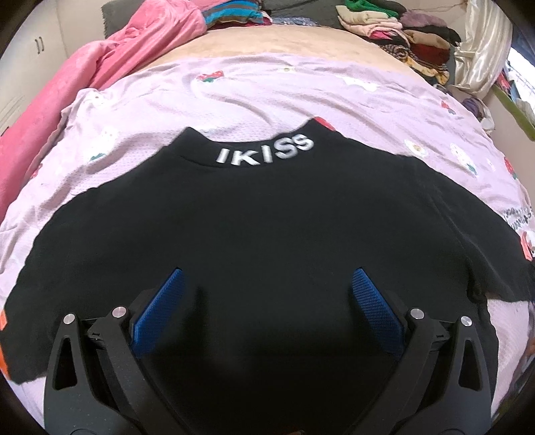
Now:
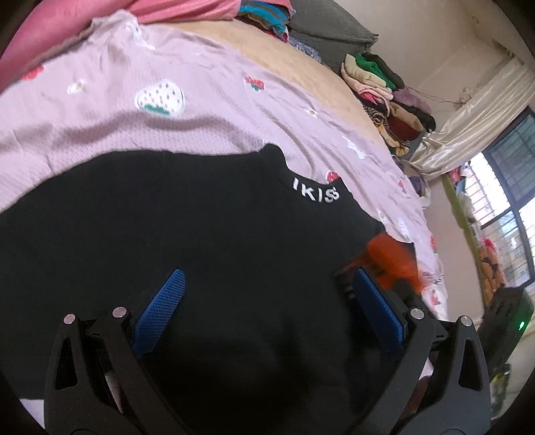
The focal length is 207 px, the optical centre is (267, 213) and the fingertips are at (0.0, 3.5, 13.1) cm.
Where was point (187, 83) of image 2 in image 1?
[125, 119]
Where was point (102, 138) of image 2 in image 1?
[64, 198]
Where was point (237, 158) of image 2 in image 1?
[146, 163]
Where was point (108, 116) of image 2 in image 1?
[60, 183]
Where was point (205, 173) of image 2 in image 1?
[115, 192]
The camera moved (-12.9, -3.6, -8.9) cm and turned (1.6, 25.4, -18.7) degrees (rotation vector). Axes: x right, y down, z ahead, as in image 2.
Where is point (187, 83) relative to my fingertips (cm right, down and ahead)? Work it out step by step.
Match in image 1: (125, 119)
Lens distortion: too large to triangulate
Depth ≈ 22.0 cm
Right of the camera ≈ -10.7 cm
Down from the camera ≈ -17.2 cm
Offset = (right, down, depth) − fingertips = (-10.7, -17.2, 22.0) − (0.0, 3.5, 13.1) = (-10.7, -20.7, 8.9) cm
Between the fingers? no
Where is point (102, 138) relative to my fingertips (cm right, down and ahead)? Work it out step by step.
Match in image 1: (64, 198)
Lens distortion: too large to triangulate
Depth ≈ 13.0 cm
Right of the camera ≈ -14.5 cm
Down from the camera ≈ -6.7 cm
Offset = (right, down, depth) − fingertips = (-14.5, -6.7, 13.0) − (0.0, 3.5, 13.1) = (-14.5, -10.2, -0.1) cm
Between the fingers? no
